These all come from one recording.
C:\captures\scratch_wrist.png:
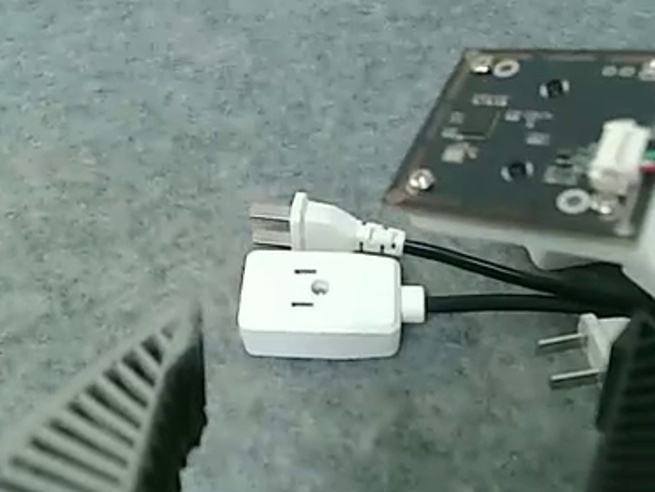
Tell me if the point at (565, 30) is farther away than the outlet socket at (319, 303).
Yes.
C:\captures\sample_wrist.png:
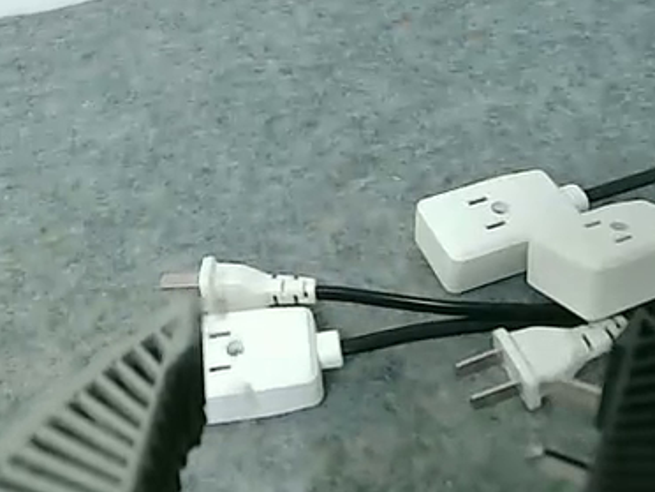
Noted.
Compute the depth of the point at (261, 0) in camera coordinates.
39.8 cm.
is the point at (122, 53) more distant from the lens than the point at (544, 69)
Yes.
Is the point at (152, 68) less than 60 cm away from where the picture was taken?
Yes.
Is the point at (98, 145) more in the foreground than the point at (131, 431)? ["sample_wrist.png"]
No.
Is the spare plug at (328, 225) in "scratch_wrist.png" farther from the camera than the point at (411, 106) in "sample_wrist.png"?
No.
